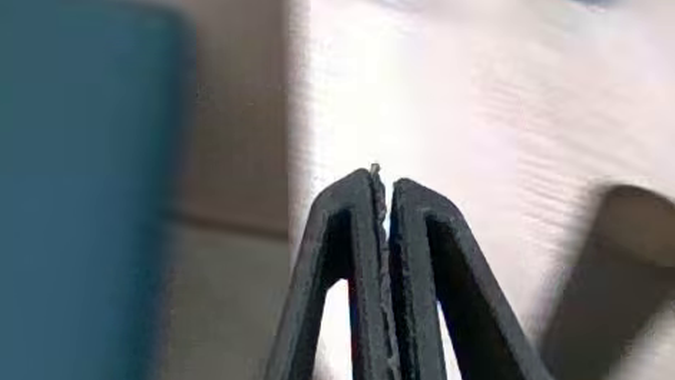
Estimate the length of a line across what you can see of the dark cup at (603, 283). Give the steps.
Physical span: about 5.3 cm
Endpoints: (573, 262), (653, 319)
Apparent span = sqrt((653 - 573)^2 + (319 - 262)^2) = 98 px
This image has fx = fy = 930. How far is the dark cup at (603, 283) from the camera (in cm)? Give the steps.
Distance from the camera = focal length * physical span / apparent span = 930 * 5.3 / 98 = 50.3 cm
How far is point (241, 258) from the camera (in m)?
1.695
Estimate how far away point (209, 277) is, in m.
1.640
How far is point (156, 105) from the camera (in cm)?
122.8
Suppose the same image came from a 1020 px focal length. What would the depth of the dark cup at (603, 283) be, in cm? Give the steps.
Distance from the camera = focal length * physical span / apparent span = 1020 * 5.3 / 98 = 55.2 cm
